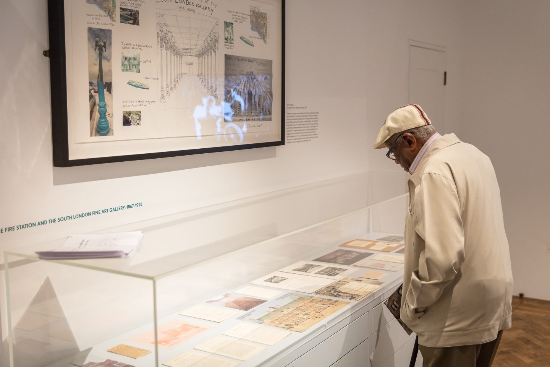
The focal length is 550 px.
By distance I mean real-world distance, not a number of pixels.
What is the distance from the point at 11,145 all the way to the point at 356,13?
295 centimetres

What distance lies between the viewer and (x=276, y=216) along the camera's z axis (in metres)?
2.75

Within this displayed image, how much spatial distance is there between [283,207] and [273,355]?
1.25 metres

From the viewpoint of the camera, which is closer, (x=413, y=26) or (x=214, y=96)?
(x=214, y=96)

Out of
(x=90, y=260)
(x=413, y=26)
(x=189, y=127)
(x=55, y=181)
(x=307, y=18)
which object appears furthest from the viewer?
(x=413, y=26)

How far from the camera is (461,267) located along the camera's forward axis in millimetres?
2260

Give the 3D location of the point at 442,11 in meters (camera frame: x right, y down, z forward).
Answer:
(1.75, -1.79, 5.79)

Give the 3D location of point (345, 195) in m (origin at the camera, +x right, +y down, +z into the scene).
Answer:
(0.49, 0.08, 3.87)

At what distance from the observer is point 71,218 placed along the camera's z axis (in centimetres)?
230

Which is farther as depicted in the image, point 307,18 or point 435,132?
point 307,18

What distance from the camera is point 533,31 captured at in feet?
19.2

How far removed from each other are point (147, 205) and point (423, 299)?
1325mm

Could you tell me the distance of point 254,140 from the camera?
129 inches

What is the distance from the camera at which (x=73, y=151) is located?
2.25 metres

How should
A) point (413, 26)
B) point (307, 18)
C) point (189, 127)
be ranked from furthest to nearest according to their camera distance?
1. point (413, 26)
2. point (307, 18)
3. point (189, 127)

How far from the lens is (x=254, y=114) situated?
3.24 metres

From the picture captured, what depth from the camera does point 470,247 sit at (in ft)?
7.33

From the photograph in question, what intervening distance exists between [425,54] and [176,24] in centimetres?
347

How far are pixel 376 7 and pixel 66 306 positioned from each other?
11.6 feet

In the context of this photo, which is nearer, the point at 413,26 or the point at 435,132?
the point at 435,132

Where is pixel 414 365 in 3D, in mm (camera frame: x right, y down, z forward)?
(799, 1041, 3166)

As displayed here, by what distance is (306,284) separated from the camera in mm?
2834

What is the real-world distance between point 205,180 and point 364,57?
208 centimetres
